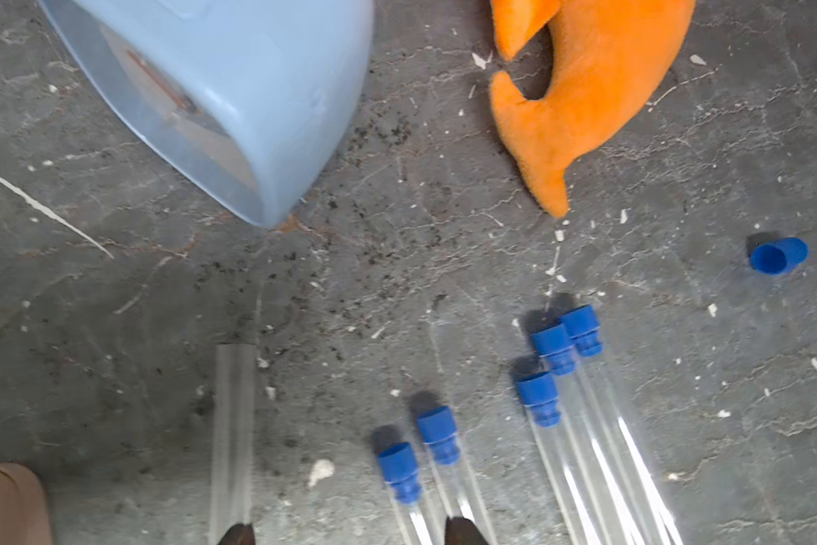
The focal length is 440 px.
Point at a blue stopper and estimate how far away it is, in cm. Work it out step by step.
Pixel: (782, 253)
Opposite edges: (751, 264), (808, 249)
Span in pixels = √((808 − 751)² + (264 − 249)²) = 59 px
True span ≈ 2.9 cm
Distance = focal length × true span / span in pixels = 440 × 2.9 / 59 = 21.6 cm
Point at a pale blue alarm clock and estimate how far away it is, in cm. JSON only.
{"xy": [213, 29], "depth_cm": 11.3}
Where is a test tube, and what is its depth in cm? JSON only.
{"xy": [438, 430], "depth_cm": 18.4}
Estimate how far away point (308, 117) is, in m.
0.13
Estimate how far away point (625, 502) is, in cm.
20.0
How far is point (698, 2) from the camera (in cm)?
24.9
